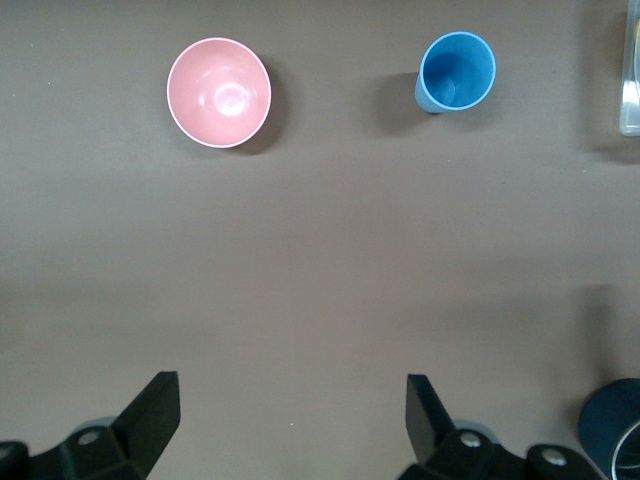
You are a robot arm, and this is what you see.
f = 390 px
Compute the norm of the vector from the surface at column 293, row 239 to the surface at column 167, row 168. Don't use digits.

Twenty-one centimetres.

Give me the range from the camera to the surface at column 200, row 408. Don't use digits.

Sixty-two centimetres.

What's the distance to the surface at column 495, row 81 from the camera position? Don't use digits.

Fifty-two centimetres.

How far is the surface at column 200, row 408 away from the surface at column 176, row 188? Don't use digits.

Thirty-five centimetres.

Depth of the surface at column 306, row 390 from the viewer? Don't use digits.

Sixty-one centimetres.

